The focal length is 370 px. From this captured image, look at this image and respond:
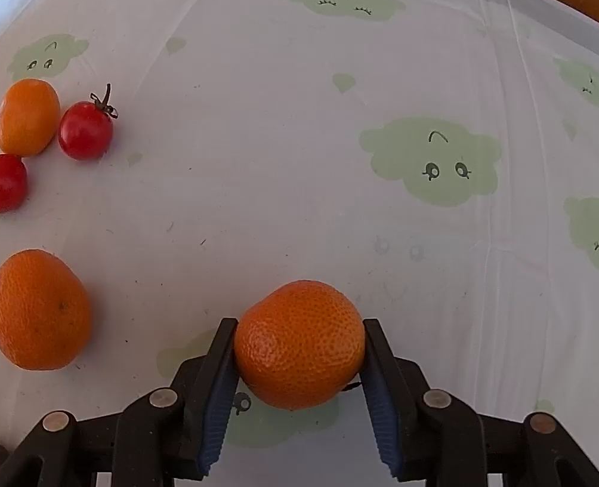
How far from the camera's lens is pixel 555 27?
0.654ft

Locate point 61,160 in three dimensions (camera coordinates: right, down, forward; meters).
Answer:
(-0.114, -0.039, 0.145)

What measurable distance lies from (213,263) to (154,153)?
5.8cm

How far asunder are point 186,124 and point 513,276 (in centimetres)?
15.8

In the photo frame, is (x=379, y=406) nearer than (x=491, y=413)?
Yes

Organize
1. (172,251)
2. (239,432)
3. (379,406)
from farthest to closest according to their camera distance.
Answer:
1. (172,251)
2. (239,432)
3. (379,406)

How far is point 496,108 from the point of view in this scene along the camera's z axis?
16.5 cm

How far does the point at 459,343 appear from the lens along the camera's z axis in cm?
12.7

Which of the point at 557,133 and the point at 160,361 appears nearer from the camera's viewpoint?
the point at 160,361

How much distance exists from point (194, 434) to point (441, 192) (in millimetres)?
130

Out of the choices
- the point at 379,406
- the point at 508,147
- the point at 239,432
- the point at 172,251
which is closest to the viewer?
the point at 379,406

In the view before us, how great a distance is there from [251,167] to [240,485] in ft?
0.40

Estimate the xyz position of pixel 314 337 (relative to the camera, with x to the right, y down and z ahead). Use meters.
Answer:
(0.004, 0.025, 0.095)

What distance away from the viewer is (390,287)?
133 millimetres

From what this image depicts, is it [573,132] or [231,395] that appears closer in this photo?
[231,395]

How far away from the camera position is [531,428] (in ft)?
0.21

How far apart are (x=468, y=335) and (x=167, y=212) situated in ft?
0.42

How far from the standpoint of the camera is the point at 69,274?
0.11 metres

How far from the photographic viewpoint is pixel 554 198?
15.0 cm

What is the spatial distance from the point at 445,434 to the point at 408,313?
68 millimetres

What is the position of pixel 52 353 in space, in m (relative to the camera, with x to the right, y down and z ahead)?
(-0.082, 0.037, 0.098)

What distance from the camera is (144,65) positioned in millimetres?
164

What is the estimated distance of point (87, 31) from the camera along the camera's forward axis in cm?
17.5
